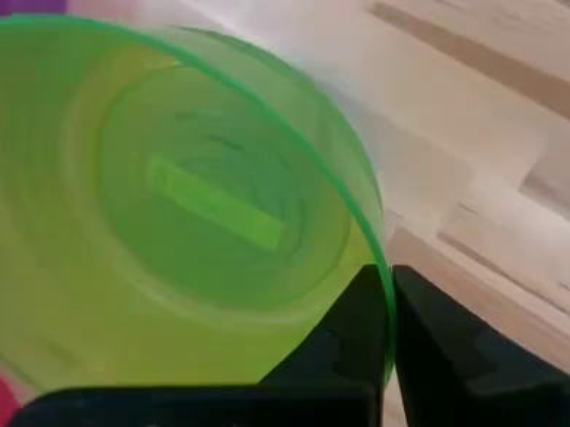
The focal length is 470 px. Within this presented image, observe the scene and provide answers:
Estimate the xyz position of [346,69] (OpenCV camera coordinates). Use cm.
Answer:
(3.5, -8.1, 26.3)

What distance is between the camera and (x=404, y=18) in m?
0.241

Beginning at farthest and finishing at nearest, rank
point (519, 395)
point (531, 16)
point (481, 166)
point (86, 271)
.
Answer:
point (481, 166), point (531, 16), point (86, 271), point (519, 395)

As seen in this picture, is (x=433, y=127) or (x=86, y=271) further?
(x=433, y=127)

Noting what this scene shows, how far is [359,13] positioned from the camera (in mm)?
251

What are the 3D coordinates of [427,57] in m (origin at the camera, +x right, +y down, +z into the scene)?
(0.076, -0.083, 0.242)

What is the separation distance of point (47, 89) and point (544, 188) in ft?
0.749

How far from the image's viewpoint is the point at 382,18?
0.246m

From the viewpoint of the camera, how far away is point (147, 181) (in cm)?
14.1

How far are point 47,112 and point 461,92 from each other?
0.633 feet

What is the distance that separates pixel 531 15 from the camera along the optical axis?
0.706 ft

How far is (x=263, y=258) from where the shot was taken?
141mm

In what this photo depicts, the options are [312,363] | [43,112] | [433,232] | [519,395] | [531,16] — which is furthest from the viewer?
[433,232]

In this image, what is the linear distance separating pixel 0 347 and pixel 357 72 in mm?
203

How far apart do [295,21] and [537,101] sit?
0.139 metres

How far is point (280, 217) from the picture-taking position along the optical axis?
5.26 inches

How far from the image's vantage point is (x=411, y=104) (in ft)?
0.830

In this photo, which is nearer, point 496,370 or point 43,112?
point 496,370

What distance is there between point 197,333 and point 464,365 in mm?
107

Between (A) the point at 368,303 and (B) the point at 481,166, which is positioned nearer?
(A) the point at 368,303

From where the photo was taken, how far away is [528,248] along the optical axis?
25.0 cm

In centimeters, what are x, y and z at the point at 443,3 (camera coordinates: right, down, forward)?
(8.1, -10.7, 23.1)
